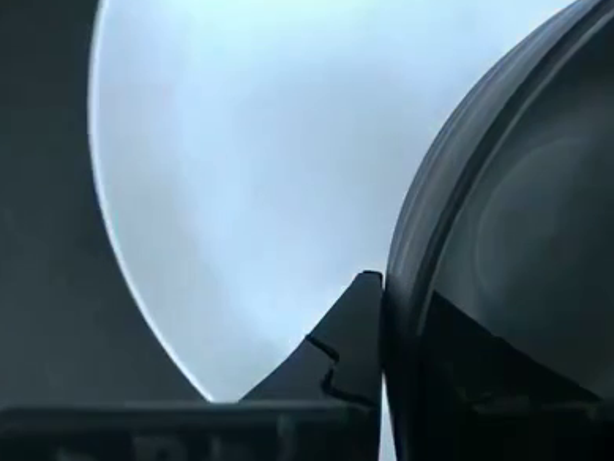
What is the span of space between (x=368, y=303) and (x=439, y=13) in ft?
0.406

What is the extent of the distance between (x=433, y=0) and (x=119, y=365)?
170 millimetres

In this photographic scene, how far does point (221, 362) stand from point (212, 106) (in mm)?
82

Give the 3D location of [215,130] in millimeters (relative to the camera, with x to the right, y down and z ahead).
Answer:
(-29, -32, 164)

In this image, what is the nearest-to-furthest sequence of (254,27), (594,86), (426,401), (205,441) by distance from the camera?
(205,441)
(426,401)
(594,86)
(254,27)

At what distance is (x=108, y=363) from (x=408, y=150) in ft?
0.433

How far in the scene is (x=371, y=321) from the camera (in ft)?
0.265

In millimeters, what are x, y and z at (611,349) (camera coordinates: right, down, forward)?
(78, 31, 126)

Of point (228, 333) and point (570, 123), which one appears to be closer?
point (570, 123)

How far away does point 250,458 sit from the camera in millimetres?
35

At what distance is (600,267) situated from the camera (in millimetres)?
125

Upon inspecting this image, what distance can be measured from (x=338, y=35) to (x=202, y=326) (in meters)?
0.105

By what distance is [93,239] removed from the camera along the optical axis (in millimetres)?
182

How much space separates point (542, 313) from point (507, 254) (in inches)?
0.70

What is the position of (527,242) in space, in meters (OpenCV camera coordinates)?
(0.055, 0.003, 0.123)

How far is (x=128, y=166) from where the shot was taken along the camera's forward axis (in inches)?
6.24

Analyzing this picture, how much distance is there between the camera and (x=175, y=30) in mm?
153

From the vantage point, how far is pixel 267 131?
17.0 centimetres

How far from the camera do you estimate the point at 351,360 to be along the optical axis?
0.069m

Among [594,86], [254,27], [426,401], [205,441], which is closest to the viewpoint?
[205,441]

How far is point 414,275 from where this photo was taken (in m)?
0.082

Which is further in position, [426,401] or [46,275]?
[46,275]
